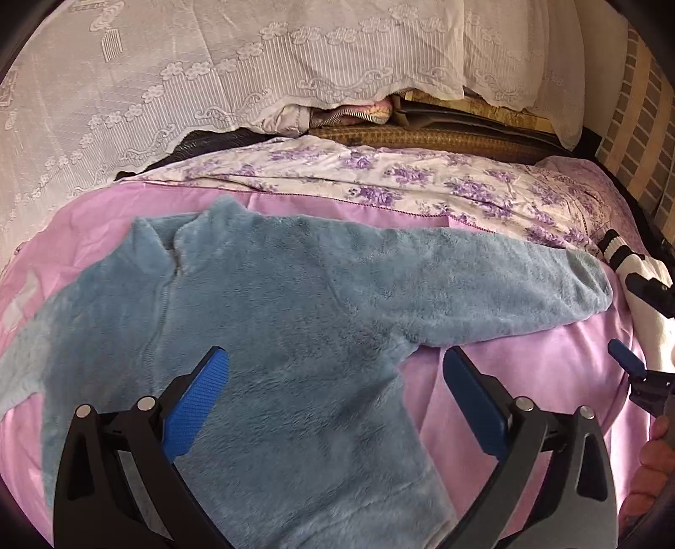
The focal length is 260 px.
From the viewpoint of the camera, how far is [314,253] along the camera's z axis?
9.18 inches

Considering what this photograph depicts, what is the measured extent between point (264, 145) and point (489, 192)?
14.76 inches

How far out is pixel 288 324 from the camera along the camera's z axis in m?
0.19

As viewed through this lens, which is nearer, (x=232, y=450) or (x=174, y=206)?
(x=232, y=450)

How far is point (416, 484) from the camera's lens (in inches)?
4.27

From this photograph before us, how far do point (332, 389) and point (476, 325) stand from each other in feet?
0.39

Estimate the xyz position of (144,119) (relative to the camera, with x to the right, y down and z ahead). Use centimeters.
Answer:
(-40.5, -33.5, 36.2)

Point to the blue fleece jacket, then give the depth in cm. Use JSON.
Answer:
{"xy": [270, 338], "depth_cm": 17.9}

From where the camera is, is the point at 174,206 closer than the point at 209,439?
No

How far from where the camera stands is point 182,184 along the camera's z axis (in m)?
0.35

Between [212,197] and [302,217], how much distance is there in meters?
0.15

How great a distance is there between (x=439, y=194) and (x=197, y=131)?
1.609 feet

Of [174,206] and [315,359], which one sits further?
[174,206]

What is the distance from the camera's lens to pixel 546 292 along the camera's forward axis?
0.644ft

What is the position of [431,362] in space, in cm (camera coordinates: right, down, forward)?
(7.1, 6.3, 17.6)

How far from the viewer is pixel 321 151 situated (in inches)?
13.99

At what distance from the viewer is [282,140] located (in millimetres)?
448

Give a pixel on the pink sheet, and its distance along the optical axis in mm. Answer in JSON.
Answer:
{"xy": [527, 371], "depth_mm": 160}

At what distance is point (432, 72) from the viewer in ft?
1.08
